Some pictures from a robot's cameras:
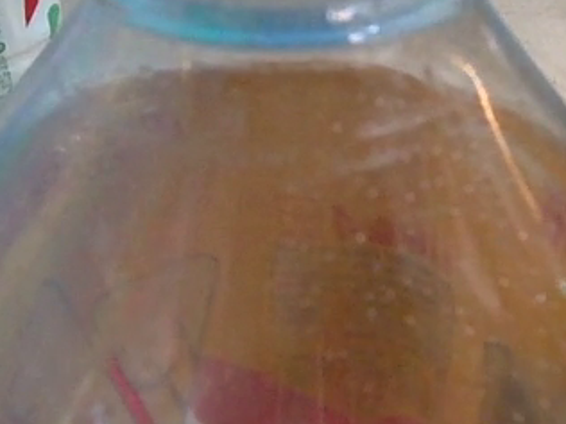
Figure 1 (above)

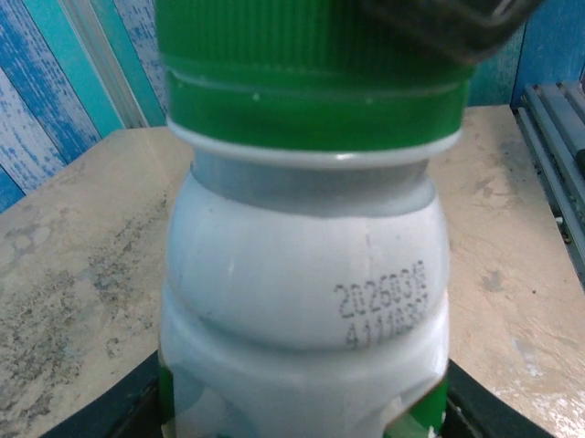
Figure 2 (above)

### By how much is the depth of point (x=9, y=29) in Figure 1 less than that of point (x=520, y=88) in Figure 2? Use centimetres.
29.6 cm

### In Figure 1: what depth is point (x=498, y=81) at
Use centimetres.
33.4 cm

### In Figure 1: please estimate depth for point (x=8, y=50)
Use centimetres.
24.2 cm

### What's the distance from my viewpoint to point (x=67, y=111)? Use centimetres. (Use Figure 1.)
27.2 cm

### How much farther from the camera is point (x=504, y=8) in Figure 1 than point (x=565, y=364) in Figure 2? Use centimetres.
18.2 cm

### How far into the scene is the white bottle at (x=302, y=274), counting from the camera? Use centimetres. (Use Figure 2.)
4.9 cm

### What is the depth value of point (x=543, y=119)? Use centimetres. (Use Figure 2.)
44.7 cm

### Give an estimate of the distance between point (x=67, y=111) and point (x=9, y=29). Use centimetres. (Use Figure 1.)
4.3 cm

